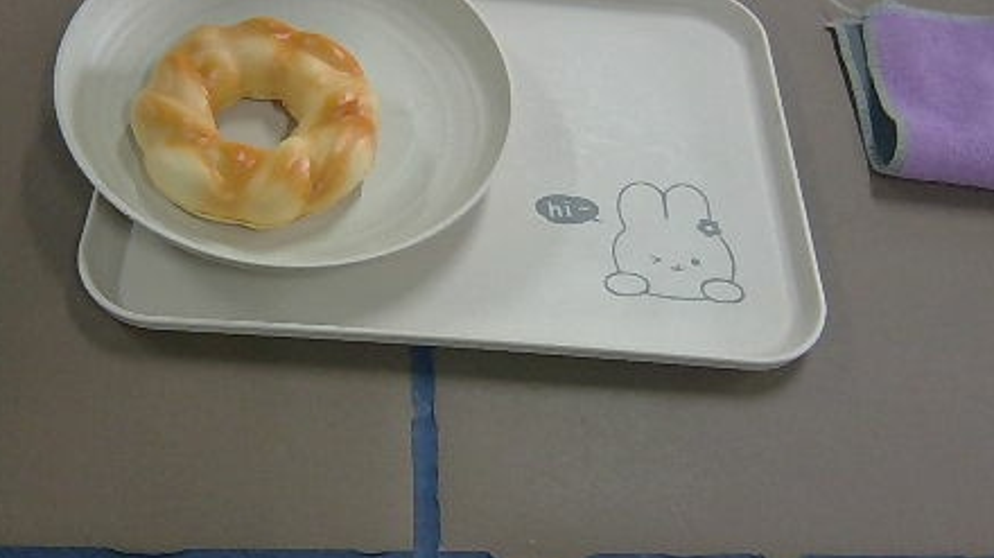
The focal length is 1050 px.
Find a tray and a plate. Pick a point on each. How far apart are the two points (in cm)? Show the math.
Tray: pixel (640, 229), depth: about 46.6 cm
Plate: pixel (430, 57), depth: about 50.3 cm
Offset in the image plane: about 12.4 cm
Depth offset = 50.3 - 46.6 = 3.7 cm
Total distance = sqrt(offset in the image plane^2 + depth offset^2) = sqrt(12.4^2 + 3.7^2) = 12.9 cm
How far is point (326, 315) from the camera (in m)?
0.425
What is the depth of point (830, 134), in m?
0.510
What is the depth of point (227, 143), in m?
0.430
